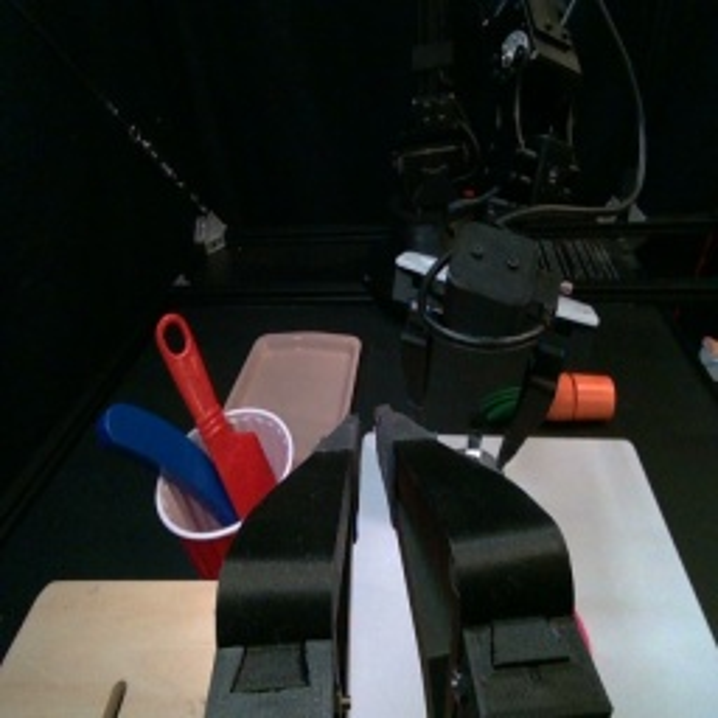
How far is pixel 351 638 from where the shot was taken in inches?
12.59

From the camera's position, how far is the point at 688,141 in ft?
1.973

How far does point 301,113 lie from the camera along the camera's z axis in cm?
67.8

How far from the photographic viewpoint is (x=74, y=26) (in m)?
0.509

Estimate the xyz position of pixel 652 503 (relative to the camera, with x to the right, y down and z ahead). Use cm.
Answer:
(24.9, 9.2, 36.8)

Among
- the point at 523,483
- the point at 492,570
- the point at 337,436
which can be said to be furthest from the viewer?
the point at 523,483

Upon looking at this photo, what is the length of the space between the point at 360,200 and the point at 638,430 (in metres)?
0.477

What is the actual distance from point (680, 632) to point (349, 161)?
0.602m

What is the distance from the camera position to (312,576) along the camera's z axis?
0.072 meters

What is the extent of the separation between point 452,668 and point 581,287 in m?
0.583

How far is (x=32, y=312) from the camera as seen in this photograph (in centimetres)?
46.7

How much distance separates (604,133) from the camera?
0.623m

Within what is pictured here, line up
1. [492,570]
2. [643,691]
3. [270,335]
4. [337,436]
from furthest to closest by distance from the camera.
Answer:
[270,335] → [643,691] → [337,436] → [492,570]

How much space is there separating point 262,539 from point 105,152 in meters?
0.617

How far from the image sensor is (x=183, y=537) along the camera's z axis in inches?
10.43

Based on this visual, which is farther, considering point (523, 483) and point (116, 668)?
point (523, 483)

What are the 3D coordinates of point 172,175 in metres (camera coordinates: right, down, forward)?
(-0.294, -0.217, 0.685)

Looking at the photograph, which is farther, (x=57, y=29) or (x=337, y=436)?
(x=57, y=29)

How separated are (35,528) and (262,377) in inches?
9.81

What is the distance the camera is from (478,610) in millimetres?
71

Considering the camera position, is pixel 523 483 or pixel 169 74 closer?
pixel 523 483

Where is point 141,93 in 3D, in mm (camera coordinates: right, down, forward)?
(-312, -285, 621)

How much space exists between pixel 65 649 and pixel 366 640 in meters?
0.187
